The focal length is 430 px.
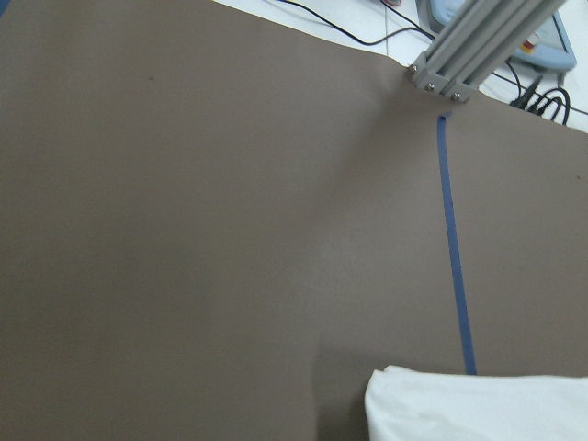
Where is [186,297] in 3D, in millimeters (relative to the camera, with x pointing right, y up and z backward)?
(-71, -48, -279)

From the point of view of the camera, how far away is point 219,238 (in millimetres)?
304

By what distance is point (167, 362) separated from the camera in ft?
0.847

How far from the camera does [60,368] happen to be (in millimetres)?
239

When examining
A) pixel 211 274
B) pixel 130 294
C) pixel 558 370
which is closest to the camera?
pixel 130 294

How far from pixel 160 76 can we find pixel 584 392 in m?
0.434

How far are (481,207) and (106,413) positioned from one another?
353mm

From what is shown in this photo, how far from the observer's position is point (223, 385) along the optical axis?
0.263 meters

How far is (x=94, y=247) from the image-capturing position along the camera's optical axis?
27.3 cm

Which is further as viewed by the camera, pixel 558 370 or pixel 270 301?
pixel 558 370

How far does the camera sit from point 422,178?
39.9cm

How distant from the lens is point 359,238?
0.345 metres

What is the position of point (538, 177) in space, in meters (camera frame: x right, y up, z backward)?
(0.263, 0.049, -0.458)

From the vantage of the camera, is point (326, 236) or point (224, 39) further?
point (224, 39)

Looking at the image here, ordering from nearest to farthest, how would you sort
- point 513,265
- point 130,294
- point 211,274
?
point 130,294 → point 211,274 → point 513,265

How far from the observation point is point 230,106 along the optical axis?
1.182 feet

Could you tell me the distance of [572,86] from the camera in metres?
0.780

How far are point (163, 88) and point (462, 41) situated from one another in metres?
0.275

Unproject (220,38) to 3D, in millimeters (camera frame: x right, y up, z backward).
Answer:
(-67, 169, -391)

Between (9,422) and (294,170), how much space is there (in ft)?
0.812

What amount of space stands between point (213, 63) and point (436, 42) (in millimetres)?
219

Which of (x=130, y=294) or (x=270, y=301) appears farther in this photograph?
(x=270, y=301)

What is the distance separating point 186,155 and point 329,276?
0.464 feet
